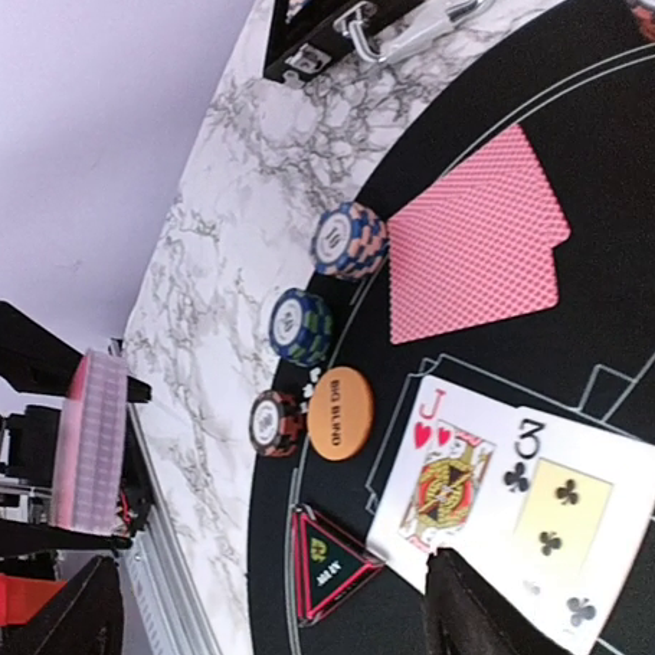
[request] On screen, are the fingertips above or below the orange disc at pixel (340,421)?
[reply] In the photo, the fingertips are below the orange disc at pixel (340,421).
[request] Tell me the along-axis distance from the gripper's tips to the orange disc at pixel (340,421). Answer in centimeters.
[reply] 14.4 cm along the approach axis.
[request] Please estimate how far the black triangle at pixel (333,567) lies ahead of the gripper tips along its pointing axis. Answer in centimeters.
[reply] The black triangle at pixel (333,567) is 9.0 cm ahead.
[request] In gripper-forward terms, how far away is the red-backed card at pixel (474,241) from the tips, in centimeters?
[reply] Something like 13.7 cm.
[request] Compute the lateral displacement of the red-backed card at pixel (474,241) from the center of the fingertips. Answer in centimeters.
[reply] Roughly 8.9 cm to the right for the red-backed card at pixel (474,241).
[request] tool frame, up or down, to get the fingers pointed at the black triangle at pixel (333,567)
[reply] In the end effector's frame, pointing straight at the black triangle at pixel (333,567) requires the gripper to move down.
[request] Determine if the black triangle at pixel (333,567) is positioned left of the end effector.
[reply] No
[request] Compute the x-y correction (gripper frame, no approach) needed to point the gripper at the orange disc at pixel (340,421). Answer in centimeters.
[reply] To line the gripper up with the orange disc at pixel (340,421) in its own frame, it should move 3.7 cm to the right and 6.4 cm down.
